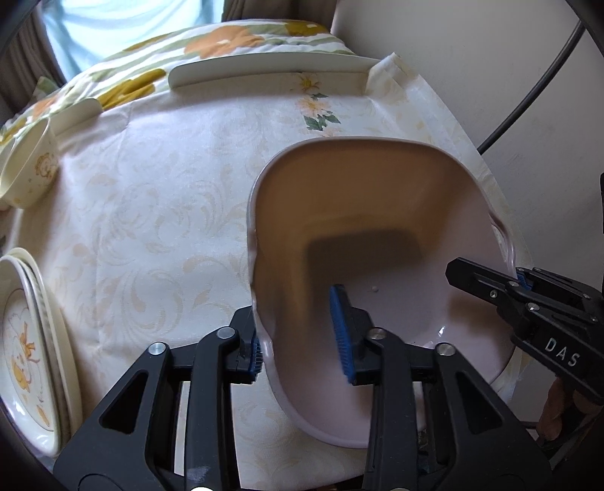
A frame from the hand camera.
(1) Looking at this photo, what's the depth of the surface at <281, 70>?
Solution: About 20.4 cm
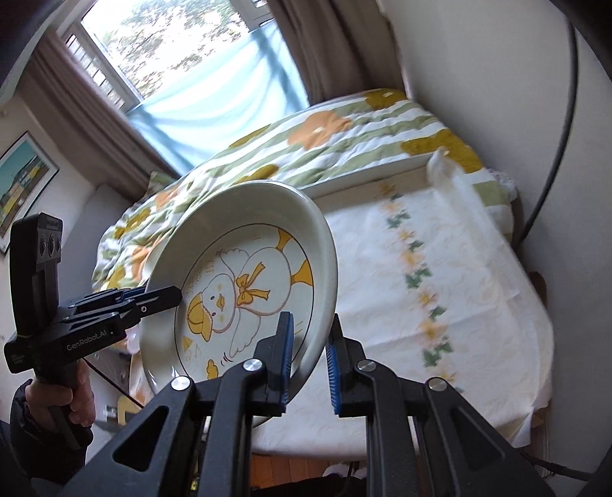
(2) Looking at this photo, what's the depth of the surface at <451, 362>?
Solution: About 18.7 cm
